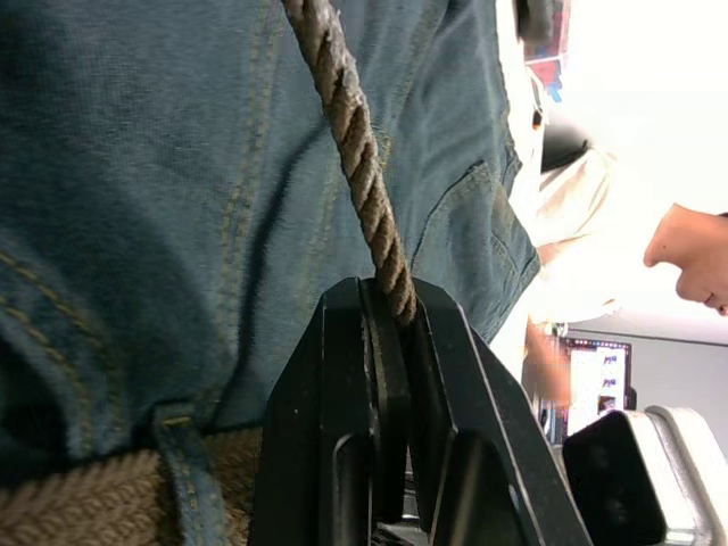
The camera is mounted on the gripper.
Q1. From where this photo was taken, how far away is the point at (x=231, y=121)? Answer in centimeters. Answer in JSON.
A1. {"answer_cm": 11.0}

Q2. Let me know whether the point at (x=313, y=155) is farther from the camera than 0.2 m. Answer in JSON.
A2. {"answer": false}

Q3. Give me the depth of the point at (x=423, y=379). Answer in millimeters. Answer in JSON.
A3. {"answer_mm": 65}

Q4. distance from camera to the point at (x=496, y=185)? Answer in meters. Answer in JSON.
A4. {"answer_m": 0.319}

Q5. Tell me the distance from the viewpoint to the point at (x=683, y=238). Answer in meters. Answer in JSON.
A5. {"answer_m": 0.869}

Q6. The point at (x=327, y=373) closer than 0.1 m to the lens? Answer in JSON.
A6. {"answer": true}

